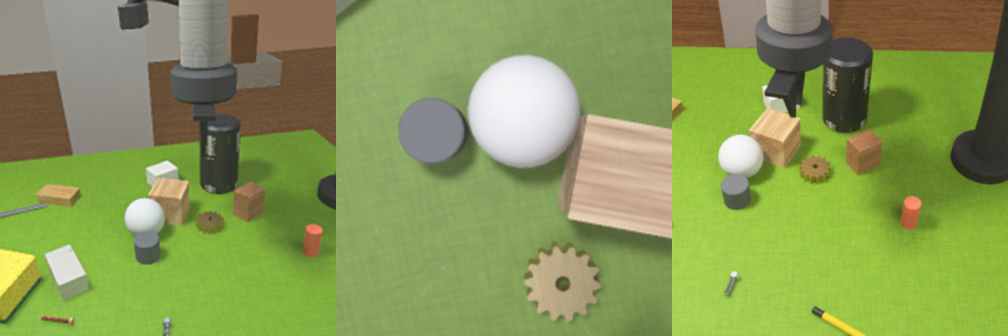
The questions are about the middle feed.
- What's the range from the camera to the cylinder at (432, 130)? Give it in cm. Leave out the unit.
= 25.4
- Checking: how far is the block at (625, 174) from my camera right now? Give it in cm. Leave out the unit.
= 23.6
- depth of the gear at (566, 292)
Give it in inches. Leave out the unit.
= 10.9
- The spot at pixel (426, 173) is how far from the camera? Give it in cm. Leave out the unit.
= 28.6
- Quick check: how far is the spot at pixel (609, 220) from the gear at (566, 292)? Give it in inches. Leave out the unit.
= 2.4
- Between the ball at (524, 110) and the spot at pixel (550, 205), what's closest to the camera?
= ball at (524, 110)
